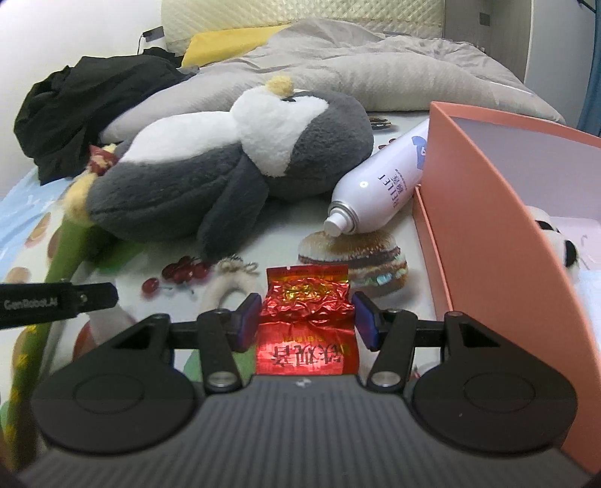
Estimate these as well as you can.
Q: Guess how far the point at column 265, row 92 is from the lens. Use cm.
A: I'd estimate 24.9 cm.
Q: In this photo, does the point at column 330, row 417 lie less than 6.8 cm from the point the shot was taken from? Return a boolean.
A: True
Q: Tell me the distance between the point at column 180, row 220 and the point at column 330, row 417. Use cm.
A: Straight line: 21.1 cm.
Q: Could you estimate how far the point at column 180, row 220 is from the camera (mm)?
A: 219 mm, roughly.
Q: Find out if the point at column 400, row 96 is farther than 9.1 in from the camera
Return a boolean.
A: True
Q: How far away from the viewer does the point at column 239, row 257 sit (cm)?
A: It's about 22.9 cm away.
